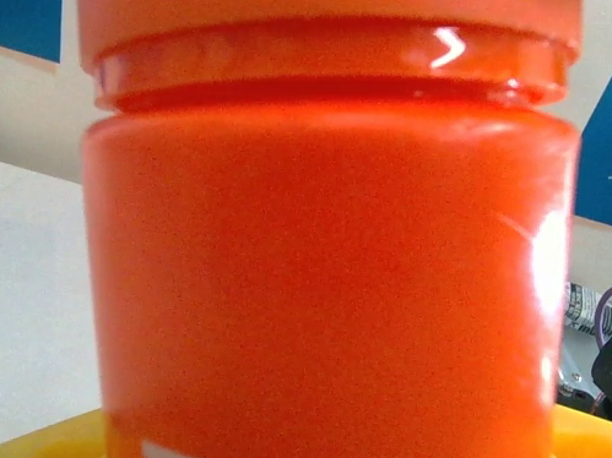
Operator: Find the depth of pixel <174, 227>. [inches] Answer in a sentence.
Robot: It's roughly 1.9 in from the lens.
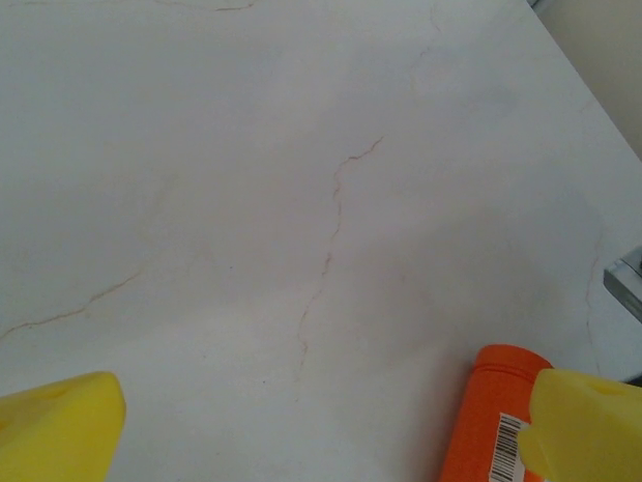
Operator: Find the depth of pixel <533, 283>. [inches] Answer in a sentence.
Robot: It's roughly 14.1 in from the lens.
